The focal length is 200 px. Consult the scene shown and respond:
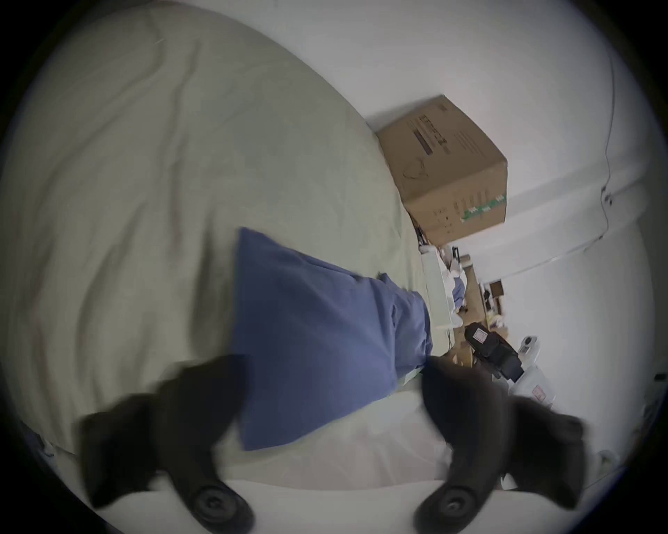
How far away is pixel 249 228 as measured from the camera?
0.17 metres

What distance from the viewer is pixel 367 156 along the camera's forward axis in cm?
58.8

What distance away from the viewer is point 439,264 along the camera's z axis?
664 millimetres

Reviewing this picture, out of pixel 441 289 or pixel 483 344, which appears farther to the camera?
pixel 441 289

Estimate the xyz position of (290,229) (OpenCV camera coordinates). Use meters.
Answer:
(-0.049, -0.043, 0.215)

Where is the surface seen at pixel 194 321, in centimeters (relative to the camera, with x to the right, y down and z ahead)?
(-9.7, 3.7, 11.2)

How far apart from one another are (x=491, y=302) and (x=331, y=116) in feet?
9.34

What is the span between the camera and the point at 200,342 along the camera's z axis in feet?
0.36

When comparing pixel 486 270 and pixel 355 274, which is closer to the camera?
pixel 355 274

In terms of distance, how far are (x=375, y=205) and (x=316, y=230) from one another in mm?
266

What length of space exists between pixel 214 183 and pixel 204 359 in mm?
151

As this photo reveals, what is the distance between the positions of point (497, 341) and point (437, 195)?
2.184 ft

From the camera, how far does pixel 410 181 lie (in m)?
0.78

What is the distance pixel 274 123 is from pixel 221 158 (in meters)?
0.14

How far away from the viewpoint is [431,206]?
2.559 feet

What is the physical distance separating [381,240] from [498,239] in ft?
9.05

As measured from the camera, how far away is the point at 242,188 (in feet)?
0.58

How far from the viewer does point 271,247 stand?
17.5cm

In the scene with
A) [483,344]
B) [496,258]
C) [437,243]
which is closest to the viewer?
[483,344]

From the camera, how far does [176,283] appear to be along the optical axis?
0.358 ft

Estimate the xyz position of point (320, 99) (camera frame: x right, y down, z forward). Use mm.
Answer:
(-42, -531, 475)

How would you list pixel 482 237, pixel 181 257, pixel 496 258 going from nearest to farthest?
pixel 181 257 < pixel 482 237 < pixel 496 258

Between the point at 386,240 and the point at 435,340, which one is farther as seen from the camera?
the point at 435,340
